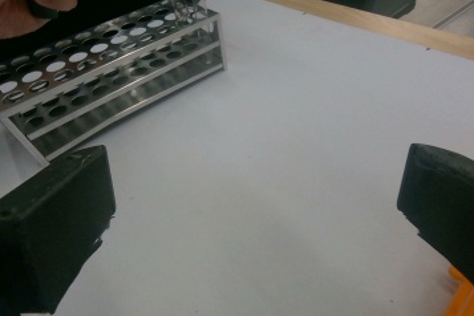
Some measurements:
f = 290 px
What would the metal rack at (69, 86) measure tip to tip, in cm? No need to be exact. Say it as you would aloud. Twenty-four centimetres
